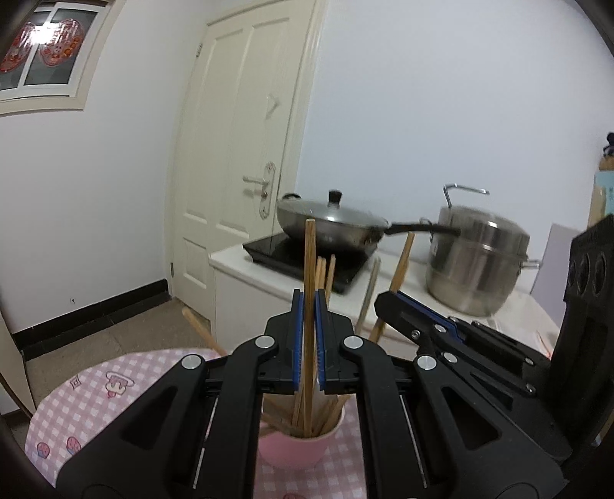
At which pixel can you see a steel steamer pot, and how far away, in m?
[475,265], 0.432 m

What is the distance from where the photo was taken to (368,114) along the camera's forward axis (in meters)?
0.796

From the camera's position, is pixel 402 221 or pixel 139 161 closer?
pixel 402 221

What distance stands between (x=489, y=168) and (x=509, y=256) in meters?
0.437

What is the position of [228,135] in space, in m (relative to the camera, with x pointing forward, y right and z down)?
(1.092, -0.410, -0.519)

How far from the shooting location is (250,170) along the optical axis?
1.063 m

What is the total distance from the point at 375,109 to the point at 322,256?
601 millimetres

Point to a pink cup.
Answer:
[297,447]

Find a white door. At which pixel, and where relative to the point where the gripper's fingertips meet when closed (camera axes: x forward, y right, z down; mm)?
(245, 154), offset (933, -304, -428)

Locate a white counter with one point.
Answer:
(386, 283)

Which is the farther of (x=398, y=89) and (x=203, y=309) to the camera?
(x=203, y=309)

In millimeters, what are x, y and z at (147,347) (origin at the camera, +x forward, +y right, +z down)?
(1002, -907, 624)

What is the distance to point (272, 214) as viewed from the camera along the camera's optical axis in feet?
3.433

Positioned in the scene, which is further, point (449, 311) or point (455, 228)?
point (449, 311)

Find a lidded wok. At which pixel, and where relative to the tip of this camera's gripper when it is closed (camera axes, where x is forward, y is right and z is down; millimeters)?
(330, 227), offset (407, 48, -56)

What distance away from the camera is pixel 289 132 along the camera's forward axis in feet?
3.075

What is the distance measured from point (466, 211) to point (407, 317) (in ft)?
1.593

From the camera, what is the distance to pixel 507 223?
40.1cm

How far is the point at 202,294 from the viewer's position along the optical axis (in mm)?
1401

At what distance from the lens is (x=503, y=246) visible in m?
0.386

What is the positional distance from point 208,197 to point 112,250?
754 millimetres

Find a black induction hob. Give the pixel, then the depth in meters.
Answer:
(289, 257), 0.555 meters

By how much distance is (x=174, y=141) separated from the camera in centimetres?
129.1
